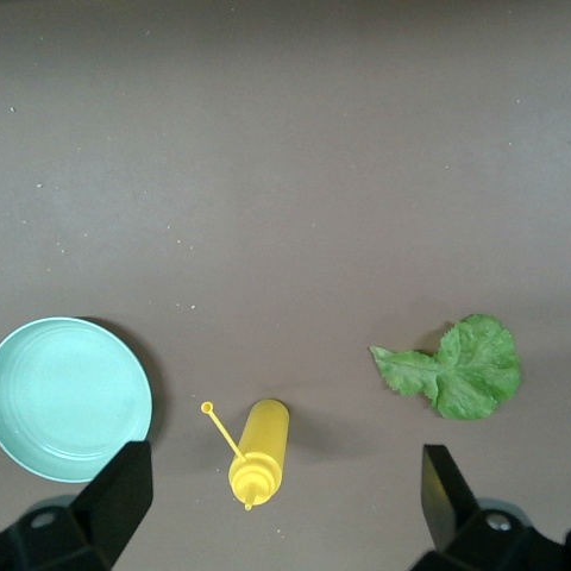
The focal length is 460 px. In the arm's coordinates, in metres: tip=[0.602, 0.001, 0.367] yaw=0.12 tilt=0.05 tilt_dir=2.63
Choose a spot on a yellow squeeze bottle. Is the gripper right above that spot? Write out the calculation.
Yellow squeeze bottle: at (256, 466)
Where the gripper would land: (323, 312)
Offset right in the image ≈ -0.055 m
Offset up in the image ≈ -0.115 m
Image right, in the arm's axes = (cos(yaw), sin(yaw)) = (cos(0.12), sin(0.12)) = (0.993, 0.120)
Image up, in the arm's axes = (-sin(yaw), cos(yaw)) = (-0.120, 0.993)
Move = offset right · image right + offset up · image up = -0.055 · (0.993, 0.120) + (-0.115) · (-0.120, 0.993) = (-0.041, -0.121) m
New position = tip + move = (0.602, 0.001) + (-0.041, -0.121) = (0.561, -0.120) m
Distance to move = √((-0.041)² + (-0.121)²) = 0.128 m
Lined up (within 0.02 m)? 0.128 ≥ 0.02, so no
